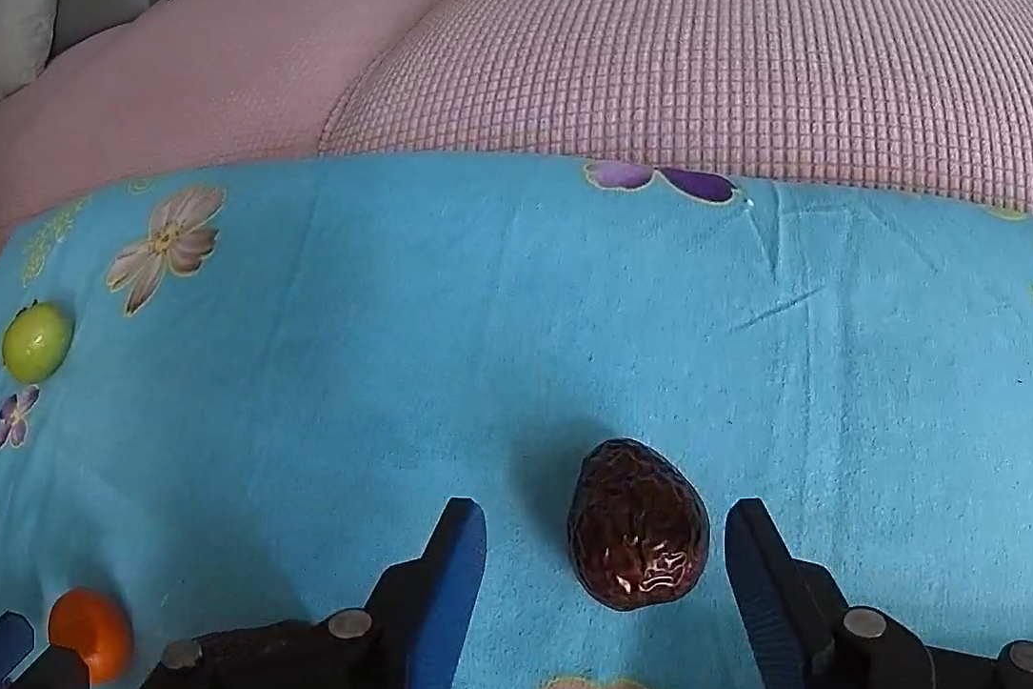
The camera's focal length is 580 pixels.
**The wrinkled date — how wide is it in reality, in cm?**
3.3 centimeters

